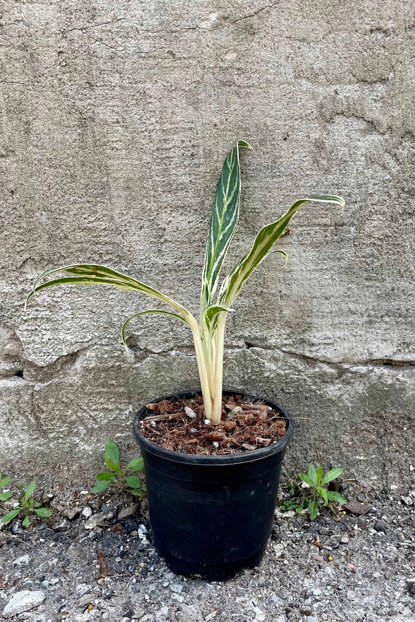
(1) Distance of the aglaonema plant at pixel 209,285 from the lens?
[a] 21.5 inches [b] 31.8 inches
Solution: a
(2) From the camera, how far is the pot rim at pixel 213,458?
[a] 46.4 inches [b] 19.2 inches [c] 29.9 inches
Solution: b
(3) How far is the black plastic pot at pixel 211,502 from me, looking through this camera?
[a] 19.9 inches [b] 12.0 inches
Solution: a
(4) What distance separates the upright leaf at pixel 222,224 from the camera?
[a] 11.6 inches [b] 22.3 inches [c] 6.1 inches
Solution: b
